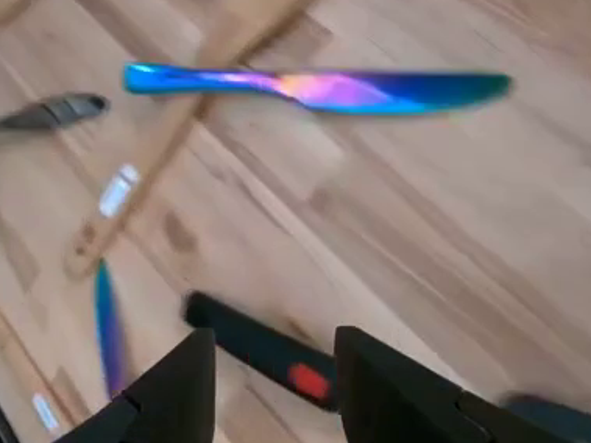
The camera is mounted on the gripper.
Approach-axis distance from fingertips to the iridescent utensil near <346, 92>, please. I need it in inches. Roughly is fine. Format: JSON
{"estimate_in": 7}
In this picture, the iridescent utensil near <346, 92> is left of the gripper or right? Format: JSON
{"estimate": "right"}
